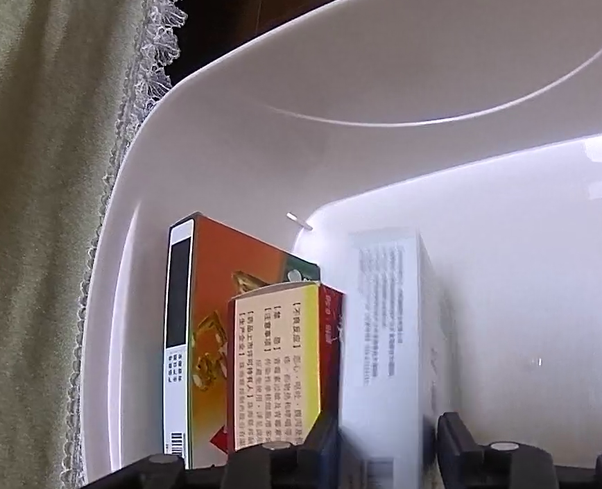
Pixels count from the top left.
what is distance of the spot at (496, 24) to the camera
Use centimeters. About 16.4 cm.
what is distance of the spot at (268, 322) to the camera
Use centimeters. About 18.5 cm.
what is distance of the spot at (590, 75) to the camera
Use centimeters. About 17.5 cm.
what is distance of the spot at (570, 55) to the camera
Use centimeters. About 16.9 cm.
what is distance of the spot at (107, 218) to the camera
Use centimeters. About 20.5 cm.
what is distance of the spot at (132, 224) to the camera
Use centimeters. About 21.1 cm.
